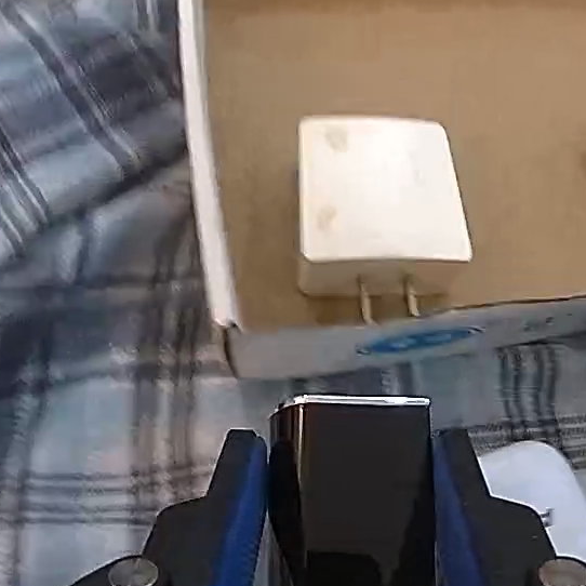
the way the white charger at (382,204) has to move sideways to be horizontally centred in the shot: left.
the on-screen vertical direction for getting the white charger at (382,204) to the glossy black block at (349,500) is down
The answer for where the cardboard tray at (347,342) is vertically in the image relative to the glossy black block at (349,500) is up.
